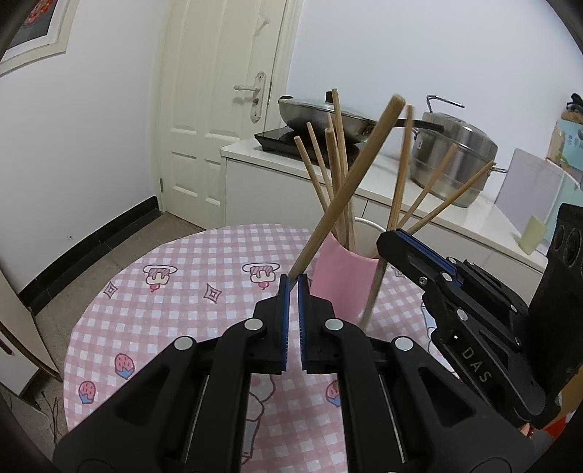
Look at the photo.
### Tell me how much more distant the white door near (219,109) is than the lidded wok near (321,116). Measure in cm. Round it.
49

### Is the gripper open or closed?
Slightly open.

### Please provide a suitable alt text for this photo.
A black robotic gripper reaches over a patterned tablecloth near a pink container of wooden utensils in a kitchen.

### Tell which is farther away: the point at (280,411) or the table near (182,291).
table near (182,291)

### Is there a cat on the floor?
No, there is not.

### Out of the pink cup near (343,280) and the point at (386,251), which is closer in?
point at (386,251)

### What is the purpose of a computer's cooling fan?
It moves air through the computer to carry heat away from its components.

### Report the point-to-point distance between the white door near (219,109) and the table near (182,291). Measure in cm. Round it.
106

